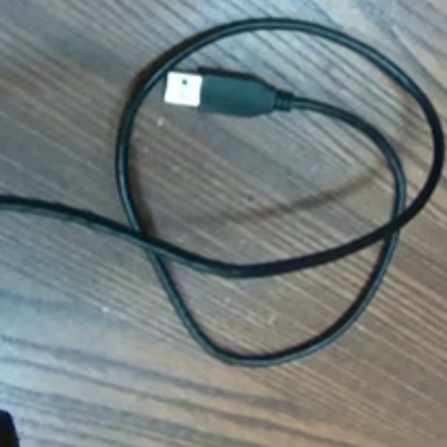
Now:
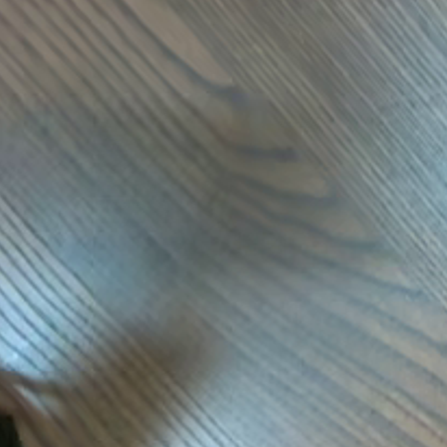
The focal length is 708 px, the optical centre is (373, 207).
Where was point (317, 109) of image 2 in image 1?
out of view
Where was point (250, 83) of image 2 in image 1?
out of view
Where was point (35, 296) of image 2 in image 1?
out of view
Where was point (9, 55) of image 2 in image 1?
out of view
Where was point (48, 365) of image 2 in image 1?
out of view
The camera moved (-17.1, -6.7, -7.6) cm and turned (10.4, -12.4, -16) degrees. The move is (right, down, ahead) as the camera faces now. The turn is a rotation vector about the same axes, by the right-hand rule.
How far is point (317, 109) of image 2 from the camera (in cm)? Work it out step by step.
In image 1: out of view, so can't triangulate
Depth ~ 33.4 cm
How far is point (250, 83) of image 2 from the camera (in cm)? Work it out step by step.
In image 1: out of view, so can't triangulate
Depth ~ 33.1 cm
